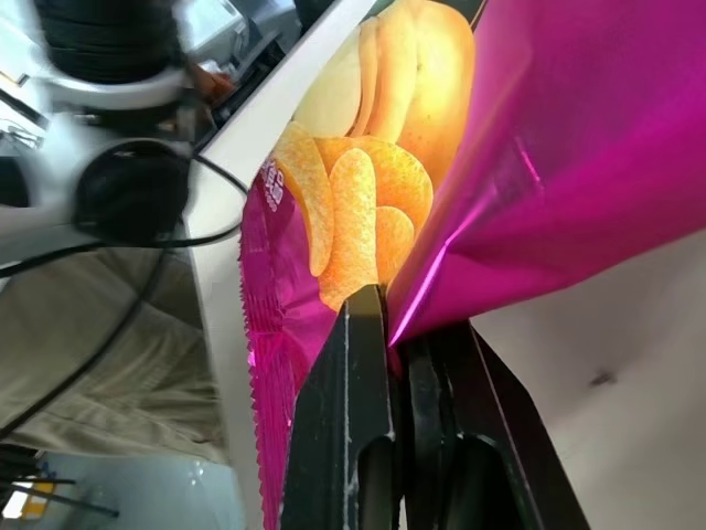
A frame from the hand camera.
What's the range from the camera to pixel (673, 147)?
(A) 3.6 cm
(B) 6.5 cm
B
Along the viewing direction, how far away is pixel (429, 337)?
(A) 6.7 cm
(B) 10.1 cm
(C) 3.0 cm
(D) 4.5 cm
A
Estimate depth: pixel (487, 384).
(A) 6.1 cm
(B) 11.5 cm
A
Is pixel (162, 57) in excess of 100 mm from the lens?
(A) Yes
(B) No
A
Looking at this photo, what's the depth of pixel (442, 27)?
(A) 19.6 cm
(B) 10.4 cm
B
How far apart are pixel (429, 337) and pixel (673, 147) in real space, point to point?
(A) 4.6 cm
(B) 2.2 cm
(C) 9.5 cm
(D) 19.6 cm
A
